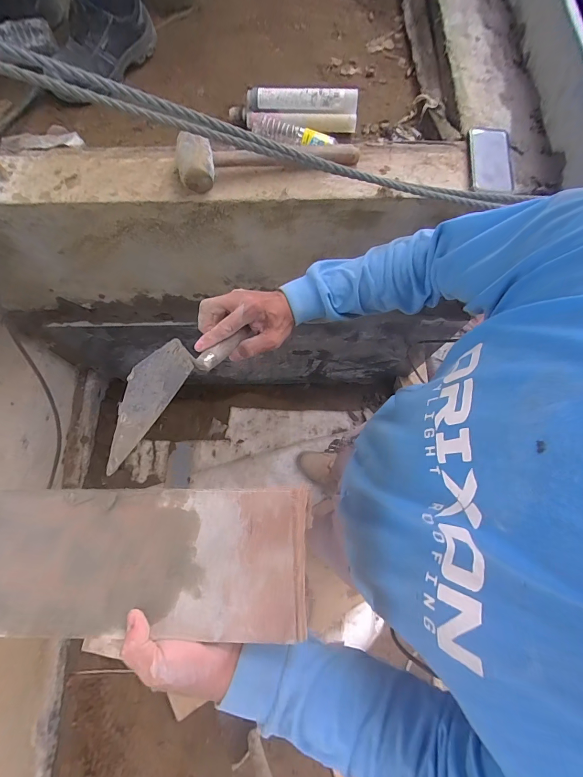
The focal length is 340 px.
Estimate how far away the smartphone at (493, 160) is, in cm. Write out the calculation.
Edges: (488, 129), (493, 192)
Actual size across the line of sight ~ 12.6 cm
Size in the image = sqrt((493 - 488)**2 + (192 - 129)**2) = 63 px
Distance from the camera = focal length * actual size / size in the image = 340 * 12.6 / 63 = 68.0 cm
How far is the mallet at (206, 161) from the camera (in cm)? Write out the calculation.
Edges: (175, 150), (357, 163)
Actual size across the line of sight ~ 33.4 cm
Size in the image = sqrt((357 - 175)**2 + (163 - 150)**2) = 182 px
Distance from the camera = focal length * actual size / size in the image = 340 * 33.4 / 182 = 62.4 cm
